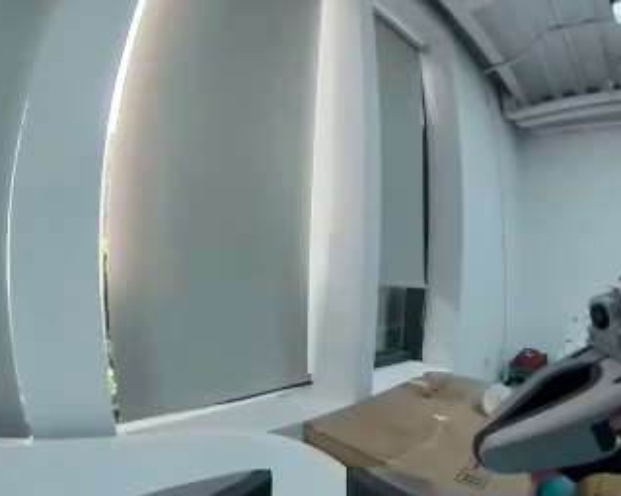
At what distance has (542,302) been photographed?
2.322 meters

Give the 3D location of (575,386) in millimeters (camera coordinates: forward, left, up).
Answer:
(141, -181, -80)

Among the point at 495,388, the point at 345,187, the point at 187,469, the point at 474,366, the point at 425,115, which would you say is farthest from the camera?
the point at 425,115

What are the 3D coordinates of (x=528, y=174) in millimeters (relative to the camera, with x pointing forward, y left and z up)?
(2645, -2153, 867)

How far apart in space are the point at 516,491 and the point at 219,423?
2.690ft

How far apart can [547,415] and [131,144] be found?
3.396 ft

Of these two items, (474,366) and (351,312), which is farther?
(474,366)

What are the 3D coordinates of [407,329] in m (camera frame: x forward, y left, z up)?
(1.758, -0.628, -0.500)

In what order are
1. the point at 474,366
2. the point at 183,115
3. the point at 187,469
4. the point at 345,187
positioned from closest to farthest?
the point at 187,469, the point at 183,115, the point at 345,187, the point at 474,366

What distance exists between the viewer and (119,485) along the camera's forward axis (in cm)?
41.4

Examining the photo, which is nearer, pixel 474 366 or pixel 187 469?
pixel 187 469

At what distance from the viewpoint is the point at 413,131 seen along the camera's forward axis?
1.783 meters

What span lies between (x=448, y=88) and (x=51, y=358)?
2.361 m

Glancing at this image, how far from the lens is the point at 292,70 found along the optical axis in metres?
1.211

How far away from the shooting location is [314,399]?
39.59 inches

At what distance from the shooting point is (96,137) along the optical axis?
23.94 inches

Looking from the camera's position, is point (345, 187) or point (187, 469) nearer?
point (187, 469)

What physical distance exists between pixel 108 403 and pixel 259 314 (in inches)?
22.26

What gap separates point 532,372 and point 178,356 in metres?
2.460

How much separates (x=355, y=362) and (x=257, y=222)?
0.609 m

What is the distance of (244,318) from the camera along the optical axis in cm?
96.1

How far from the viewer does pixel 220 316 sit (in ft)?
3.002

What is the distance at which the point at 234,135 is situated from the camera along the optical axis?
1025 mm
